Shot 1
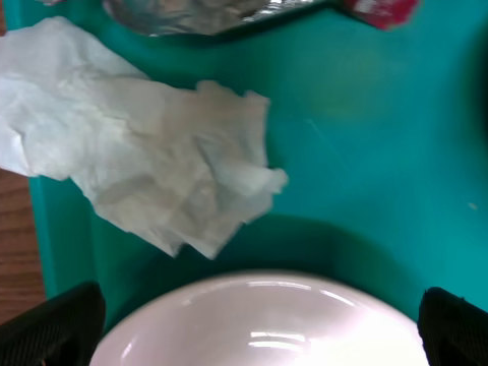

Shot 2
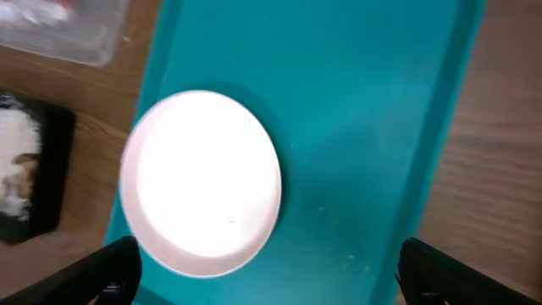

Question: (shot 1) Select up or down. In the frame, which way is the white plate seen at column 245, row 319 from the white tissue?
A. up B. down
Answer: B

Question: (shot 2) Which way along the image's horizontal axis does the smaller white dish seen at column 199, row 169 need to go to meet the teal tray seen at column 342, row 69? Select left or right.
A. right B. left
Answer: A

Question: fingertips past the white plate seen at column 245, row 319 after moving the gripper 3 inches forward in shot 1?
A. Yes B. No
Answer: A

